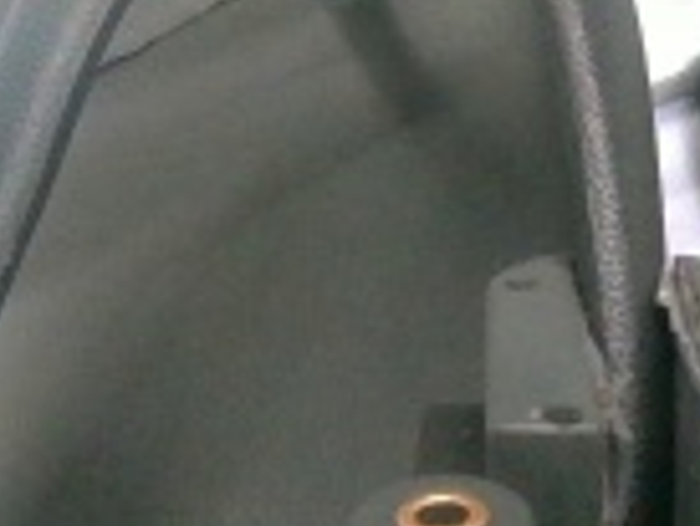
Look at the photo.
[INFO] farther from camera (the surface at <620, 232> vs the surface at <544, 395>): the surface at <620, 232>
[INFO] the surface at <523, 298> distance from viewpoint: 10 cm
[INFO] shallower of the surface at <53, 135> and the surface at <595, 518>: the surface at <595, 518>
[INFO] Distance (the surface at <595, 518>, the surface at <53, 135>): 8 cm
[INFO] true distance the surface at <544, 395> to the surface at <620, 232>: 3 cm
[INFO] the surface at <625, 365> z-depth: 10 cm
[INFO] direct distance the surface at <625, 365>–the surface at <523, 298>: 1 cm
